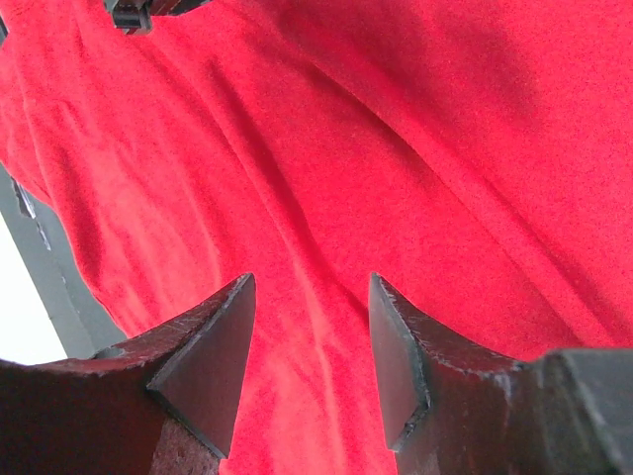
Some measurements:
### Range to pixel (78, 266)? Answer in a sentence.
Pixel (78, 266) sits about 346 mm away.

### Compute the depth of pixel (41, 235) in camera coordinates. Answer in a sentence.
It's 378 mm away.

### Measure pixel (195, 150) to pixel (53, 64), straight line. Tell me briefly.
Approximately 164 mm.

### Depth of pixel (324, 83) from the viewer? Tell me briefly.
228 mm from the camera.

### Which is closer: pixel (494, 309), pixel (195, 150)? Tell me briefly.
Looks like pixel (494, 309).

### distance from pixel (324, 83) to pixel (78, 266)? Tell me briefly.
About 276 mm apart.

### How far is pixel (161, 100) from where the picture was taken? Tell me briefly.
285 mm or so.

